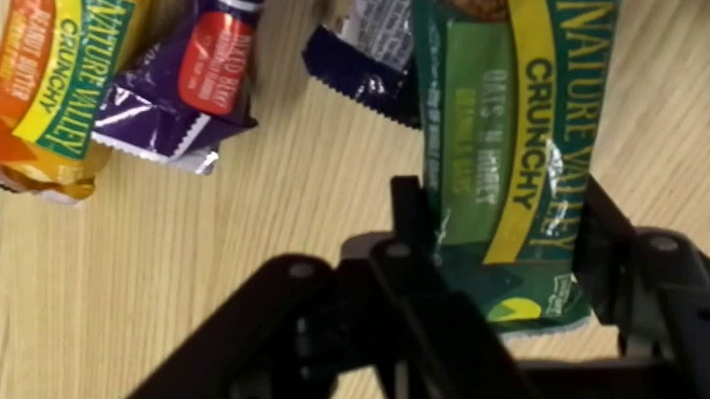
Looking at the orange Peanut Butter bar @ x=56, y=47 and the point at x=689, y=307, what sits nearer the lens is the point at x=689, y=307.
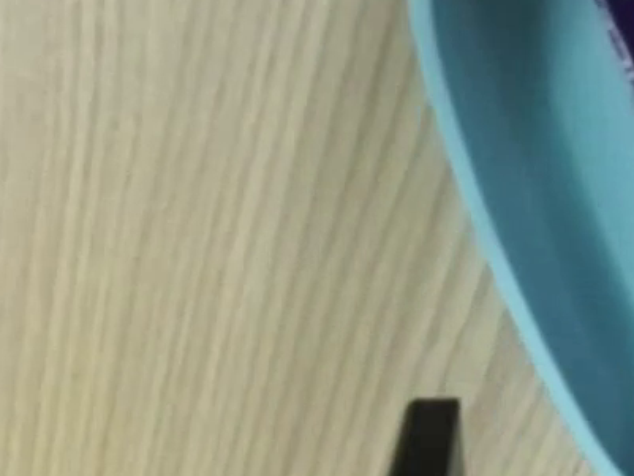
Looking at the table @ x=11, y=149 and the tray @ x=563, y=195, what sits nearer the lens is the tray.
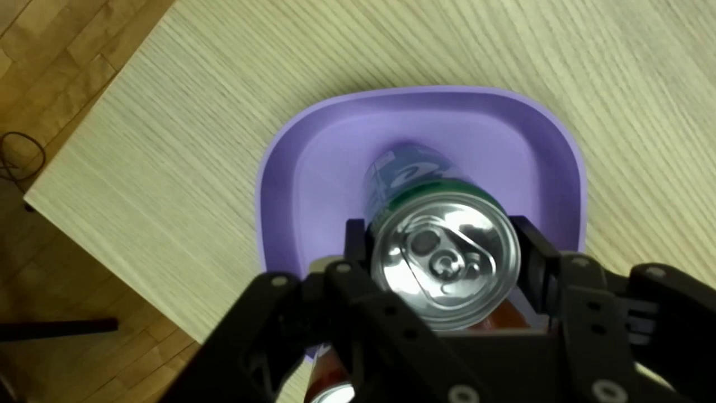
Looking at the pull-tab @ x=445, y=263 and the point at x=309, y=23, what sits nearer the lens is the pull-tab @ x=445, y=263.
